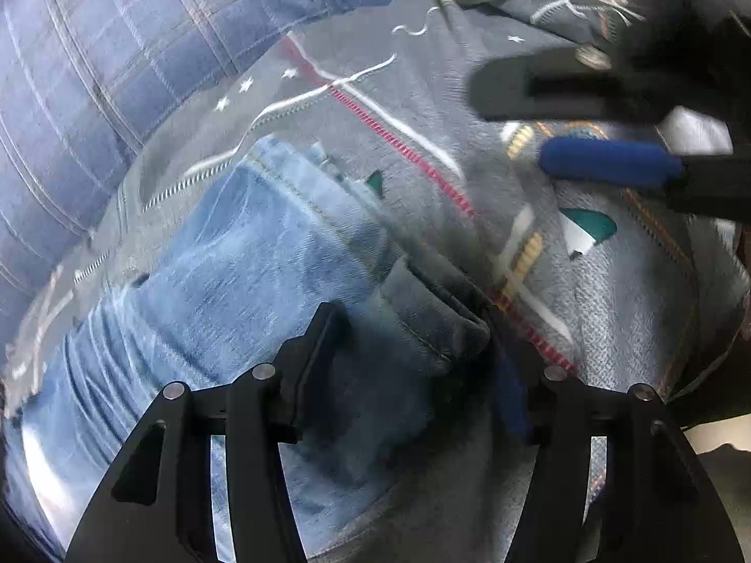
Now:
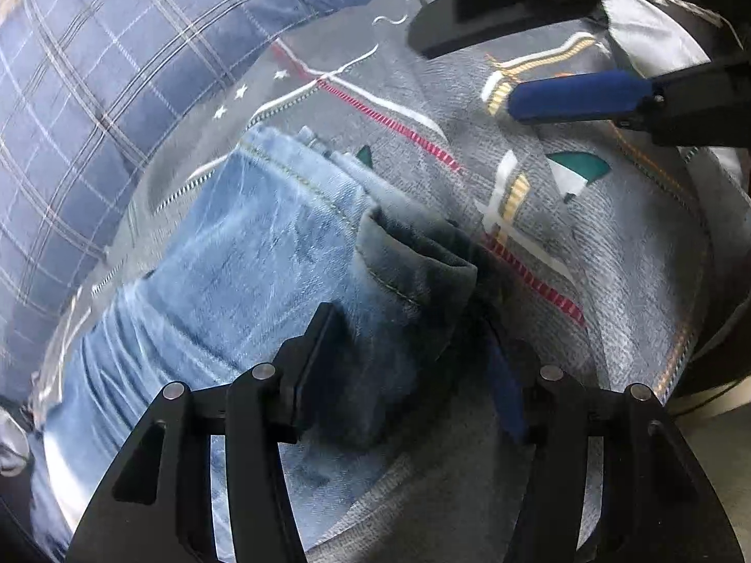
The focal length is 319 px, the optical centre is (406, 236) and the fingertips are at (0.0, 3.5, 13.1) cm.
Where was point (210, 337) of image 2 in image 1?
[205, 358]
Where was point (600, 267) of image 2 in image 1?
[595, 325]
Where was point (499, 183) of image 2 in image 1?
[513, 237]
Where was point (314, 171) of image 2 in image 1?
[329, 201]
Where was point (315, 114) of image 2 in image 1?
[325, 125]
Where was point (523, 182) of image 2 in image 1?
[537, 240]
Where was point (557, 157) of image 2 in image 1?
[569, 213]
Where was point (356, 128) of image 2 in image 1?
[367, 149]
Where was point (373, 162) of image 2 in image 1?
[383, 190]
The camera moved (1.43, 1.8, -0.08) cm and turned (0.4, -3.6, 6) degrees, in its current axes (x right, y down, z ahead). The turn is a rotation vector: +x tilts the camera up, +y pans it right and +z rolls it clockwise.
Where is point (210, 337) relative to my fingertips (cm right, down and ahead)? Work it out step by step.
In image 1: (205, 358)
Lens distortion: too large to triangulate
Depth by eye ≈ 11.9 cm
Right of the camera ≈ -8.9 cm
Down from the camera ≈ 4.5 cm
Offset = (right, down, depth) − fingertips = (-8.9, 4.5, 11.9) − (0.0, 3.5, 13.1) = (-8.9, 1.0, -1.2) cm
Would the fingertips close on that exact spot? no
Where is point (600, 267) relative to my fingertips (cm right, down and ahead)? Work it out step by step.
In image 1: (595, 325)
Lens distortion: too large to triangulate
Depth by eye ≈ 11.2 cm
Right of the camera ≈ 7.9 cm
Down from the camera ≈ 1.3 cm
Offset = (right, down, depth) − fingertips = (7.9, 1.3, 11.2) − (0.0, 3.5, 13.1) = (7.9, -2.2, -1.9) cm
Would the fingertips close on that exact spot? no
